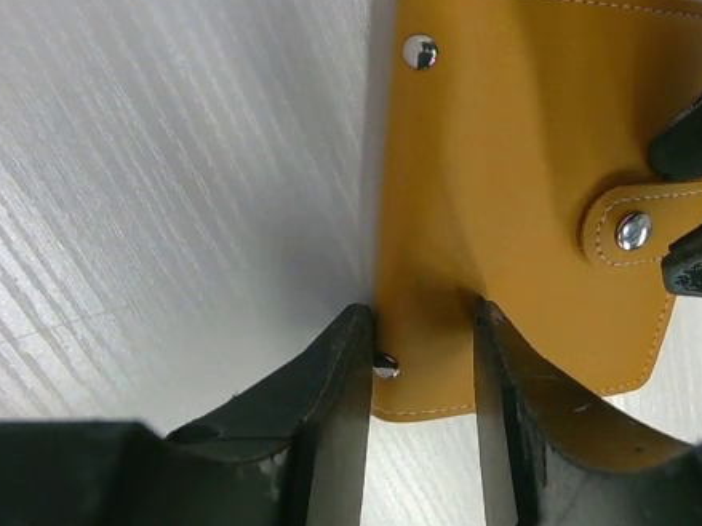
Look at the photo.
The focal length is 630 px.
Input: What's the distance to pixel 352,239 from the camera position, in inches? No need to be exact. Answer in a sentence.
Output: The z-distance from the camera to pixel 352,239 is 6 inches.
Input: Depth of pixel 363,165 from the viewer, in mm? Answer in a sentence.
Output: In this image, the depth of pixel 363,165 is roughly 135 millimetres.
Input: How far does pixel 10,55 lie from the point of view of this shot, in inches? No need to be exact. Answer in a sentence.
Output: From the lens, pixel 10,55 is about 4 inches away.
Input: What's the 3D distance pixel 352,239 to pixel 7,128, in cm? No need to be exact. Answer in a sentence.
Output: The actual distance between pixel 352,239 and pixel 7,128 is close to 7 centimetres.
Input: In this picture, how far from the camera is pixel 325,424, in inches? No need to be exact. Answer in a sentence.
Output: Relative to the camera, pixel 325,424 sits at a depth of 3 inches.
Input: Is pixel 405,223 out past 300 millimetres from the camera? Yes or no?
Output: no
